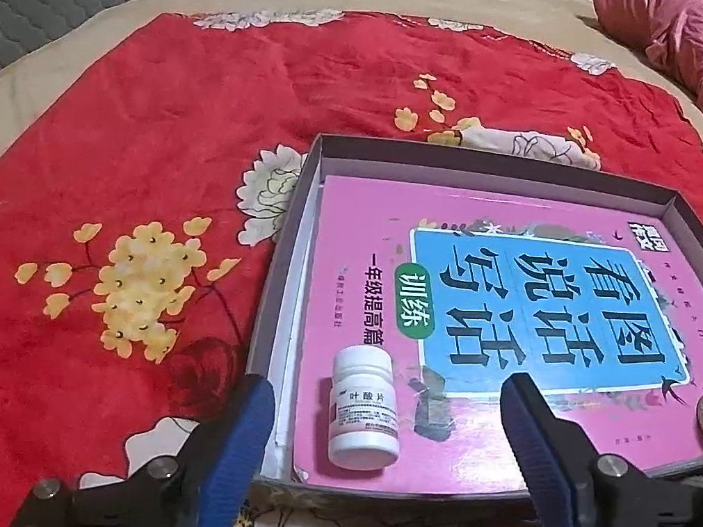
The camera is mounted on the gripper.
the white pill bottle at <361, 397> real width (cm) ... 2.5
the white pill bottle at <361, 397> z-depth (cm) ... 15.5
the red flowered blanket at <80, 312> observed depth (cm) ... 18.1
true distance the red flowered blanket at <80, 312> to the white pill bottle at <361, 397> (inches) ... 6.2
